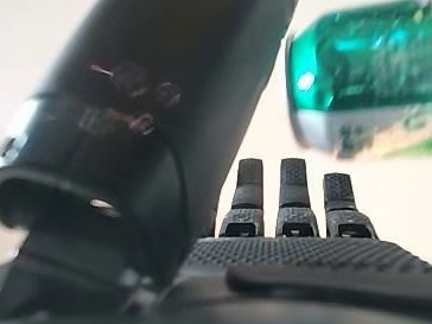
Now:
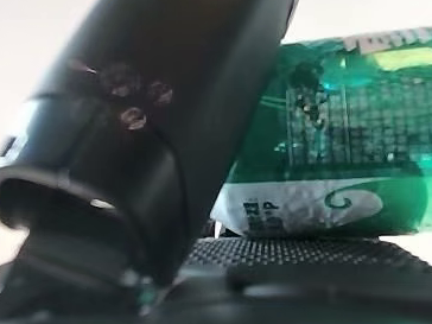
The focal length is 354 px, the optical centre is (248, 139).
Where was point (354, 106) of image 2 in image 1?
[425, 55]
